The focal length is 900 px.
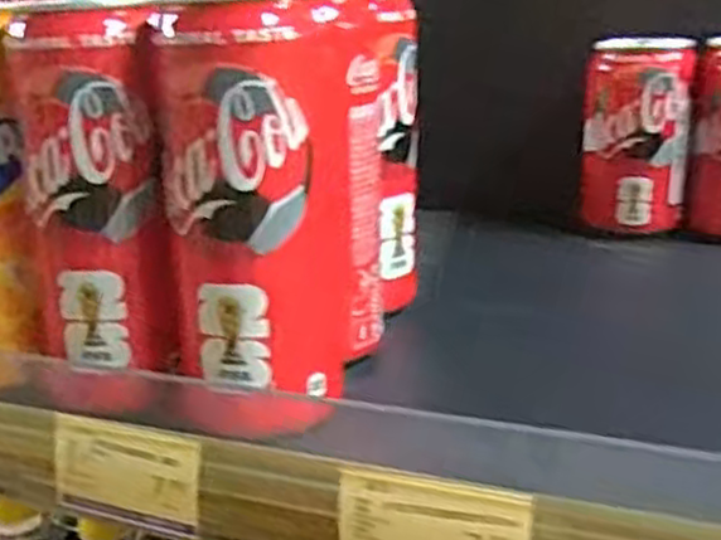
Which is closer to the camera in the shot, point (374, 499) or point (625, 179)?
point (374, 499)

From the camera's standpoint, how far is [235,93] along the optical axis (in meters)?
0.304

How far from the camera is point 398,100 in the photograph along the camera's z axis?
441mm

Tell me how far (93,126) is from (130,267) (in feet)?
0.187

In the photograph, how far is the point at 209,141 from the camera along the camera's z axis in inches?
12.18

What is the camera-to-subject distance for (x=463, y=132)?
0.723 metres

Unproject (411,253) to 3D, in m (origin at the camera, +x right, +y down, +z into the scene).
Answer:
(0.026, -0.008, 0.471)

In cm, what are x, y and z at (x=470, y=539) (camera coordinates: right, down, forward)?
(3.6, 8.9, 30.1)

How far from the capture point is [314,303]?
13.49 inches

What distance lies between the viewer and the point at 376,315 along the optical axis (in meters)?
0.414

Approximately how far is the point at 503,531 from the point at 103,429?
15.8cm

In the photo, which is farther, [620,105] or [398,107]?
[620,105]

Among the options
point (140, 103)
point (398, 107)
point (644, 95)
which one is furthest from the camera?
point (644, 95)

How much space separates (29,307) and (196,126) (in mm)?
120

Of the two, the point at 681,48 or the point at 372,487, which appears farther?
the point at 681,48

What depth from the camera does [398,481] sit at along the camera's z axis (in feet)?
1.022

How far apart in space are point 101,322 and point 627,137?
37.0 cm

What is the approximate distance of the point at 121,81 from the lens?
1.073 ft

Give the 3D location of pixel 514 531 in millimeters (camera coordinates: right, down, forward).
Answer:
(50, 85, 296)

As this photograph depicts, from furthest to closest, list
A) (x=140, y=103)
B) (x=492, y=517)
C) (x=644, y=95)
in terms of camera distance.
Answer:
(x=644, y=95)
(x=140, y=103)
(x=492, y=517)

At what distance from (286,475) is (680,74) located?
375mm

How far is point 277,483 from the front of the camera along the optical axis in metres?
0.344

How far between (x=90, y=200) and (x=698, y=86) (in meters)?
0.406
